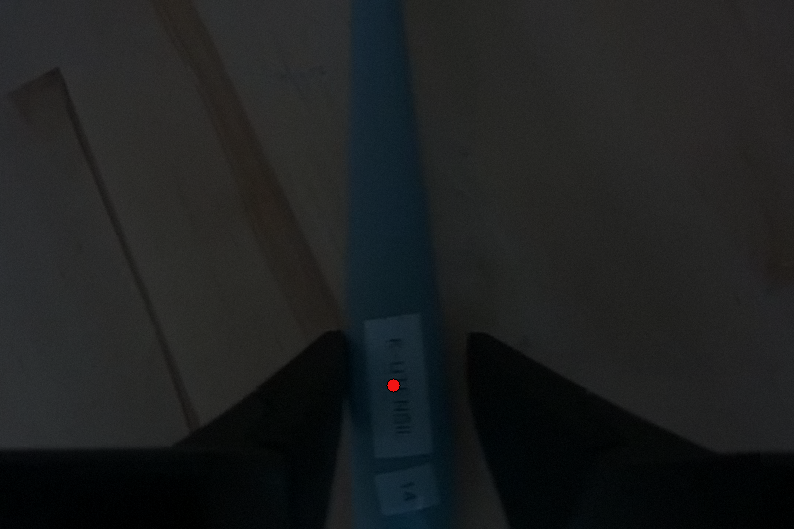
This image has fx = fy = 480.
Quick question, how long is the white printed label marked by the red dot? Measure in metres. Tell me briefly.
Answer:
Estimated 0.027 metres.
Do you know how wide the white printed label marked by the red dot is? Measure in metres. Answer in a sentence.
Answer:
I'd estimate 0.012 metres.
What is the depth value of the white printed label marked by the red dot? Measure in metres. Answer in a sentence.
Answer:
I'd say 0.093 metres.
